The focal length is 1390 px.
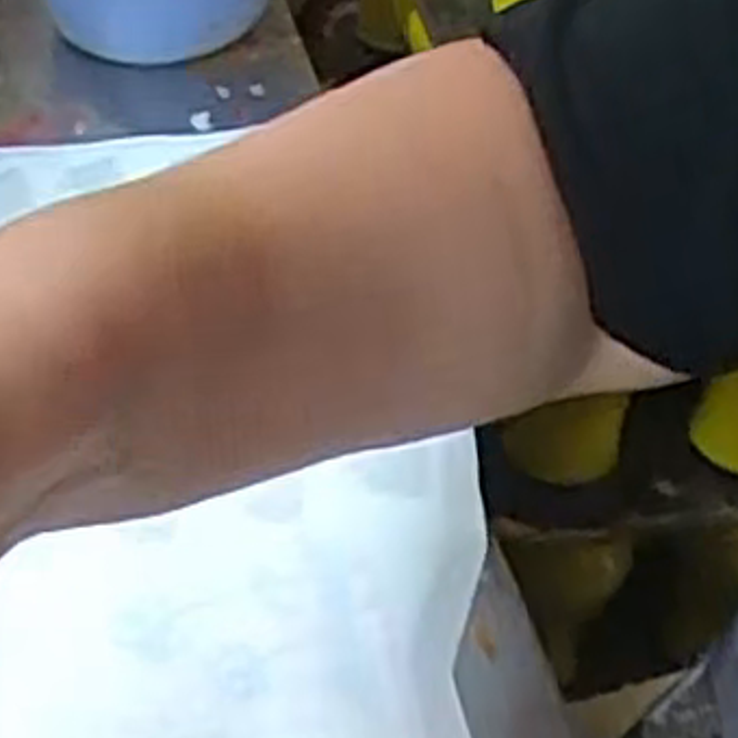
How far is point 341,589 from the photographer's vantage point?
443 millimetres

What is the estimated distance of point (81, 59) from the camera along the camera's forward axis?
0.653m

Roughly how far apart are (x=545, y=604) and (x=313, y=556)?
519 millimetres

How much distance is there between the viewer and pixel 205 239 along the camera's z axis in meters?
0.256

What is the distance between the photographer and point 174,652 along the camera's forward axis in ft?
1.403

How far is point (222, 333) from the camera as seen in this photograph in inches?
10.06

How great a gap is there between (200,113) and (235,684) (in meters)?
0.298

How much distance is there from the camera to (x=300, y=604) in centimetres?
43.8

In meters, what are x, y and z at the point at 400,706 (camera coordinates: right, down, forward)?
(0.009, 0.100, 0.419)

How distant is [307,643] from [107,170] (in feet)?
0.854

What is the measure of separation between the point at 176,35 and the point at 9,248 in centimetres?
45.1

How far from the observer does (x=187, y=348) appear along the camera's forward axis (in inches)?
9.75

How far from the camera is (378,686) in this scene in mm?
424

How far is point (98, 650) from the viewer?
429 millimetres

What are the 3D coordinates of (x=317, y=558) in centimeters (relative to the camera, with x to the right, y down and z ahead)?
(-1.7, 6.1, 44.8)

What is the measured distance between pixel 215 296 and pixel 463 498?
0.217m

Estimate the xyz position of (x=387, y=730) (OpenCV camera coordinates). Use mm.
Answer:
(5, 106, 413)
